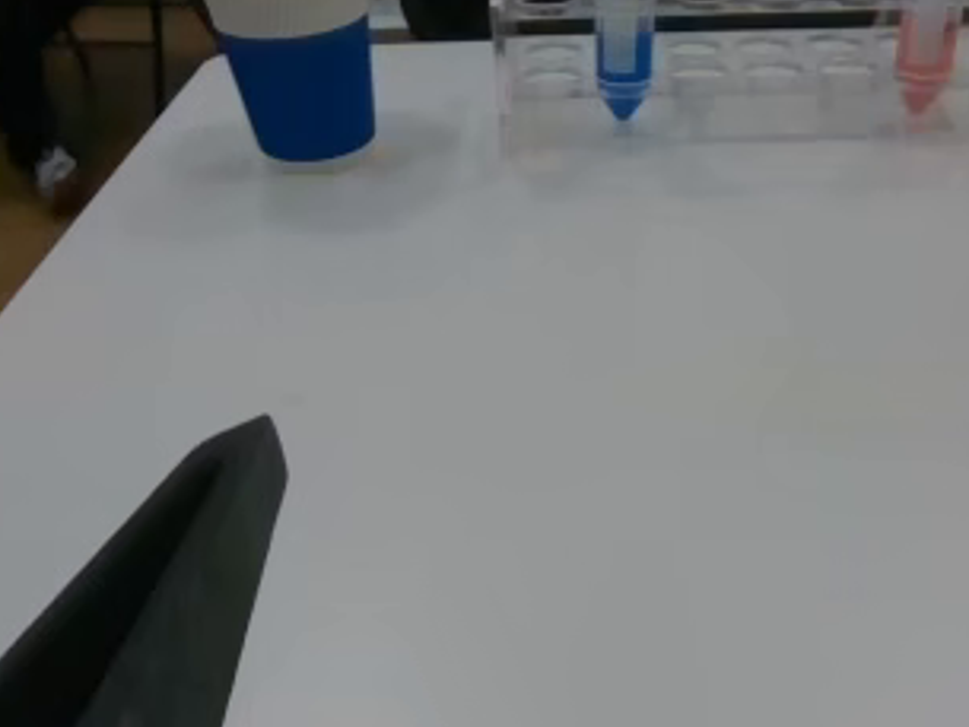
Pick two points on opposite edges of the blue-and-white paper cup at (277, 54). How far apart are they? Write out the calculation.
True span: about 6.3 cm
Endpoints: (227, 58), (366, 48)
Span in the image = sqrt((366 - 227)^2 + (58 - 48)^2) = 139 px
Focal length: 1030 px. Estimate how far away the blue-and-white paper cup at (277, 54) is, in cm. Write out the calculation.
Distance = focal length * true span / span in the image = 1030 * 6.3 / 139 = 46.7 cm
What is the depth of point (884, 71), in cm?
51.2
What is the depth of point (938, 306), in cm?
40.2
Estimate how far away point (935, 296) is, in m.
0.408
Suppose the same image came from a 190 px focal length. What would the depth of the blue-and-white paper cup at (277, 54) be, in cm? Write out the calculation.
Distance = focal length * true span / span in the image = 190 * 6.3 / 139 = 8.6 cm
